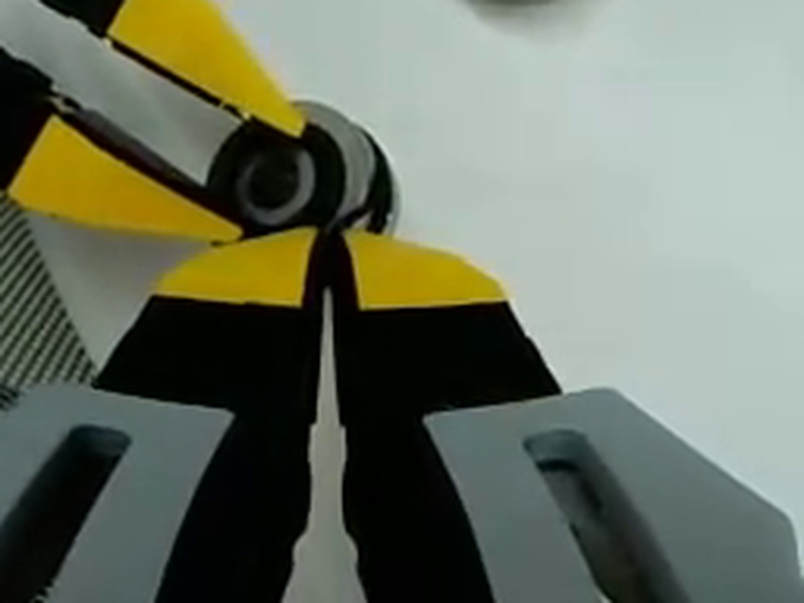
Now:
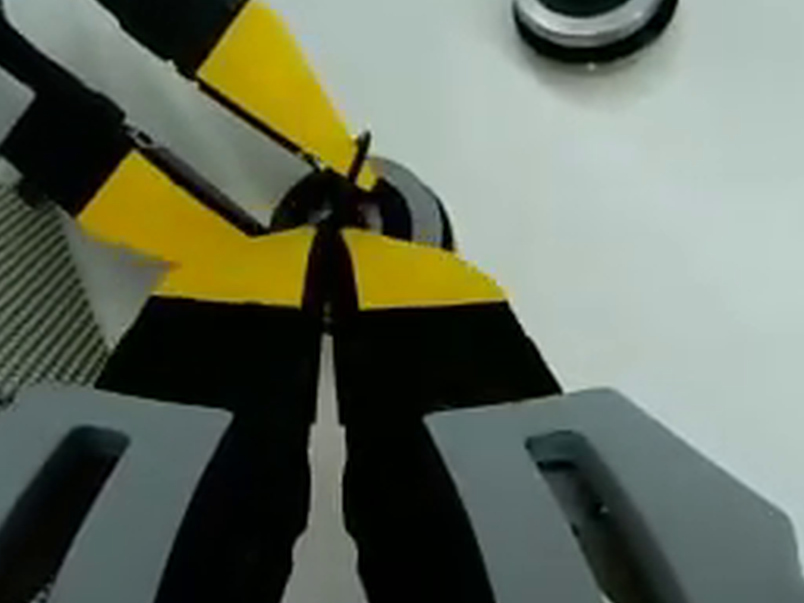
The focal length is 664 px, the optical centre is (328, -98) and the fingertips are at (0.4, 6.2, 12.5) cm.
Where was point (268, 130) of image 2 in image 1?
[184, 83]
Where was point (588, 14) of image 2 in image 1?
out of view
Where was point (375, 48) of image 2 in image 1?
out of view
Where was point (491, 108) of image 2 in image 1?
[425, 42]
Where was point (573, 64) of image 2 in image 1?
out of view
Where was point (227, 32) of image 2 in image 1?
out of view
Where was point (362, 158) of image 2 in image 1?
[287, 104]
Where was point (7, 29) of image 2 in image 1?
out of view
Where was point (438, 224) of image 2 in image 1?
[371, 164]
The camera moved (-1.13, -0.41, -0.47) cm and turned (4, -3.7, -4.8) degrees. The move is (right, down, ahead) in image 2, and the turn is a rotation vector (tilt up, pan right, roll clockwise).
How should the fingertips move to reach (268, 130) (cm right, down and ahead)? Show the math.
In image 1: (184, 83)
Lens distortion: small
Without the rotation = (184, 83) rotated by (-4, 3.7, 4.8) degrees = (209, 120)
Shift in x = 209 − 268 = -59 px
Pixels from centre = 209 − 328 = -119 px
Depth = (focal length × move right − pixels from centre × move ahead) ÷ shift = (664 × (-1.13) − (-119) × (-0.47)) ÷ (-59) = (-750.32 − 55.93) ÷ (-59) = -806.25 ÷ (-59) = 13.7 cm
Right of the camera ≈ -1.3 cm
Down from the camera ≈ 4.9 cm
From the fingertips = (right, down, depth) − fingertips = (-1.3, 4.9, 13.7) − (0.4, 6.2, 12.5) = (-1.7, -1.3, 1.2) cm
Would closing now pinch that exact spot? maybe
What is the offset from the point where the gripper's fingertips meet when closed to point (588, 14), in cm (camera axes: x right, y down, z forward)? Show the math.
In image 1: out of view, so can't triangulate
Estimated depth ≈ 14.7 cm
Right of the camera ≈ 6.2 cm
Down from the camera ≈ 2.6 cm
From the fingertips = (right, down, depth) − fingertips = (6.2, 2.6, 14.7) − (0.4, 6.2, 12.5) = (5.8, -3.6, 2.2) cm
Would closing now pinch that exact spot? no
